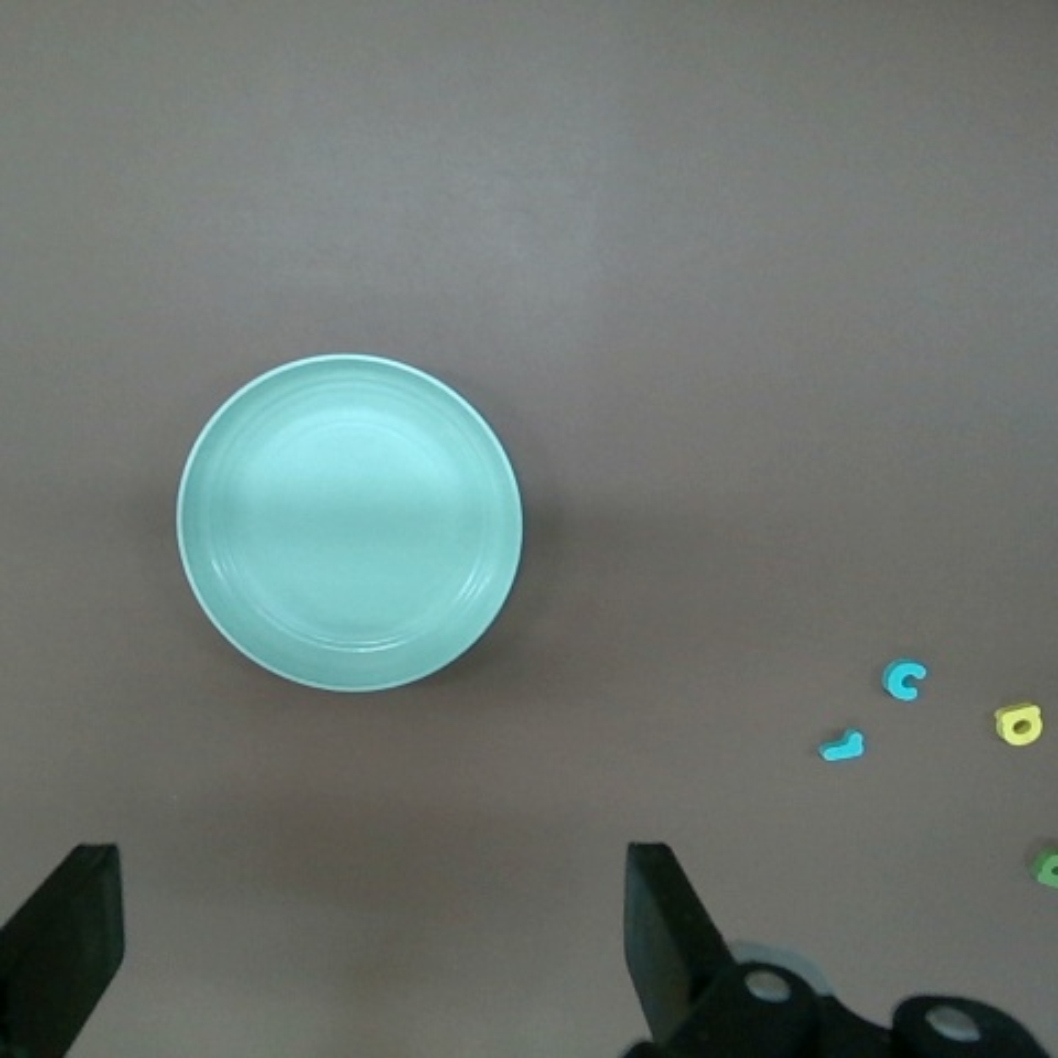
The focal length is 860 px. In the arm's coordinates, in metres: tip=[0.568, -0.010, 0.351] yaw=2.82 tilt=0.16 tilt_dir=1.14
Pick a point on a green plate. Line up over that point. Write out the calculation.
Green plate: at (349, 521)
Where the gripper would land: (422, 497)
Error right in the image: about -0.045 m
Error up in the image: about -0.014 m
Image right, in the arm's axes = (cos(yaw), sin(yaw)) = (cos(2.82), sin(2.82)) = (-0.949, 0.316)
Image up, in the arm's axes = (-sin(yaw), cos(yaw)) = (-0.316, -0.949)
Move = error right * image right + error up * image up = -0.045 * (-0.949, 0.316) + (-0.014) * (-0.316, -0.949) = (0.047, -0.001) m
Target = tip + move = (0.568, -0.010) + (0.047, -0.001) = (0.615, -0.011) m
Distance to move = sqrt(0.047^2 + (-0.001)^2) = 0.047 m
Lined up before moving (within 0.02 m)? 0.047 >= 0.02, so no
